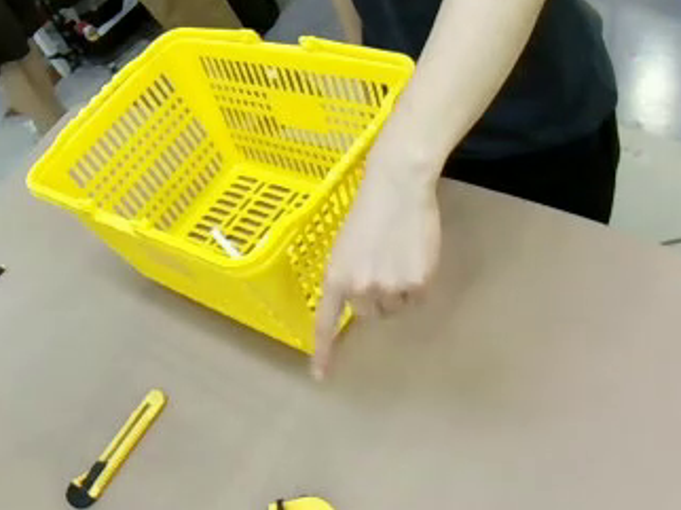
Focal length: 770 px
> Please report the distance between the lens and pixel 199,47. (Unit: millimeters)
Around 823 mm.
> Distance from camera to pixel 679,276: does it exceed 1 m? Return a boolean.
False
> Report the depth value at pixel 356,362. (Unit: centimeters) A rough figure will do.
Around 71 cm.
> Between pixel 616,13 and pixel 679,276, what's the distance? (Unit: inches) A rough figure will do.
Around 81 in.
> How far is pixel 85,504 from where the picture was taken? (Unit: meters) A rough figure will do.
Around 0.69 m.
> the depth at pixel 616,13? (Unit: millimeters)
Around 2438 mm.
